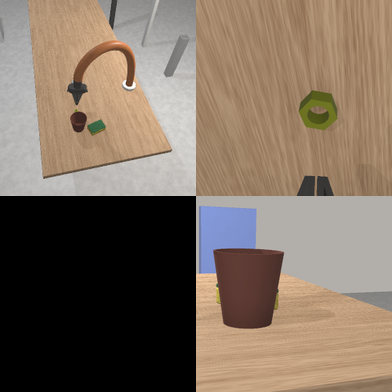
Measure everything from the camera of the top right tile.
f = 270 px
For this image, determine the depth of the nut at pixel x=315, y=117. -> 0.157 metres
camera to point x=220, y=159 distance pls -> 0.191 metres
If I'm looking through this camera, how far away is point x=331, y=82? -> 0.148 metres
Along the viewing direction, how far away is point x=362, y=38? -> 0.133 metres
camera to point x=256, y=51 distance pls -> 0.144 metres
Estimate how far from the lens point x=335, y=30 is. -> 0.133 metres
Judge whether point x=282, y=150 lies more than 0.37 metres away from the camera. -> no
